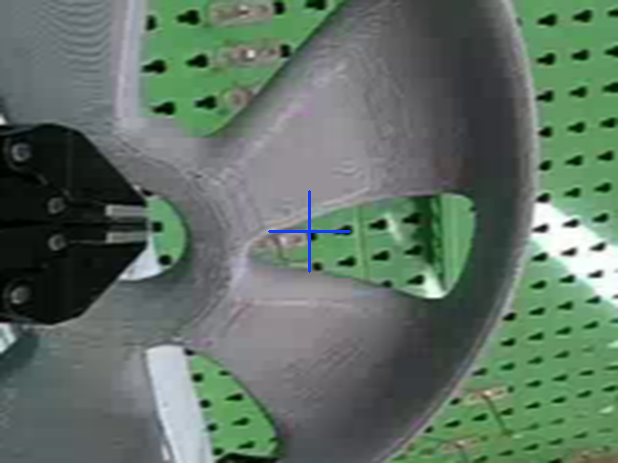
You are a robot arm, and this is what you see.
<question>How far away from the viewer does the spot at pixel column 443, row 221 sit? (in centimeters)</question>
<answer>Around 69.2 cm.</answer>
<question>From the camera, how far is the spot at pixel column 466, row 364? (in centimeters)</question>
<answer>Around 22.4 cm.</answer>
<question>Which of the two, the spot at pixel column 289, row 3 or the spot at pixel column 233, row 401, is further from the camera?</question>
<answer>The spot at pixel column 233, row 401.</answer>
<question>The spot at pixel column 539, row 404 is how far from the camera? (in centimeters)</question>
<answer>Around 92.4 cm.</answer>
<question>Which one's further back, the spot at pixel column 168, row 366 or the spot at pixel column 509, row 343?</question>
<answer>The spot at pixel column 509, row 343.</answer>
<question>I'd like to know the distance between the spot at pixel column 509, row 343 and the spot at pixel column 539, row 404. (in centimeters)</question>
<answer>Around 15.6 cm.</answer>
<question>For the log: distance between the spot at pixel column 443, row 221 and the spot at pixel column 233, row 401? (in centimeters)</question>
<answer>Around 43.3 cm.</answer>
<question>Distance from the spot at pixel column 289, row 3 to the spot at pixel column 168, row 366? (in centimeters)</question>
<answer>Around 47.5 cm.</answer>
